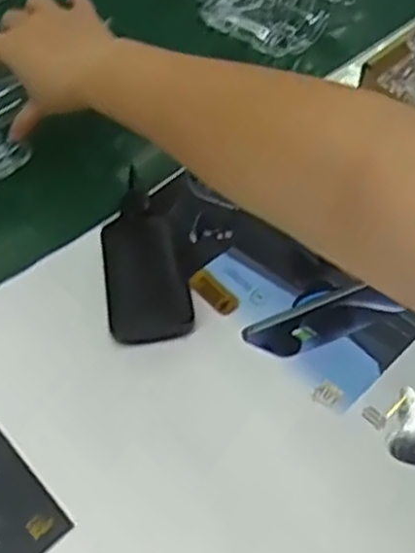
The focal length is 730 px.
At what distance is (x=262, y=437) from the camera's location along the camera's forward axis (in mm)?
456

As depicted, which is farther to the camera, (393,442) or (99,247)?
(99,247)

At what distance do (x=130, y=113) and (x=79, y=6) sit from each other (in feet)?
0.510

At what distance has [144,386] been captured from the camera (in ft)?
1.566

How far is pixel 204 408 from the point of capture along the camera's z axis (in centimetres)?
46.9

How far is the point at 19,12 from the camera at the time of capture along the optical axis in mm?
553

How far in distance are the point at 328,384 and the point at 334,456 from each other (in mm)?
47

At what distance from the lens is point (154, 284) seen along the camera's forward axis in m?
0.511

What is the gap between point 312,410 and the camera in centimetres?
46.5

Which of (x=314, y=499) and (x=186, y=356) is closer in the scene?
(x=314, y=499)

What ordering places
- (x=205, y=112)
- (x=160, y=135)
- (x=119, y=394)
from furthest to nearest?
(x=119, y=394) → (x=160, y=135) → (x=205, y=112)

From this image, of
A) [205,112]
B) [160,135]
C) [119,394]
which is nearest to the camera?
[205,112]

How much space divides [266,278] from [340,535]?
0.571 feet

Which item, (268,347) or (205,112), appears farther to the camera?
(268,347)

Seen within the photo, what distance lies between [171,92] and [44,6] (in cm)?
20.3

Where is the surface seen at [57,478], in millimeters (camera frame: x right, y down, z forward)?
(-86, 115, 443)

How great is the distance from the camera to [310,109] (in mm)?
335

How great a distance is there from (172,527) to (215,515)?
0.025m

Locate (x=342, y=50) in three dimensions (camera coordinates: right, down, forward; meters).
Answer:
(0.136, -0.227, 0.708)

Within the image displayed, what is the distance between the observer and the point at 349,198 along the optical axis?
0.340m

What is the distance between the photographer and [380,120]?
316 millimetres

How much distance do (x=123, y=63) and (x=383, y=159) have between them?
0.639ft

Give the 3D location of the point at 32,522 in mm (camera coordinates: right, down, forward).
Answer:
(-96, 135, 429)
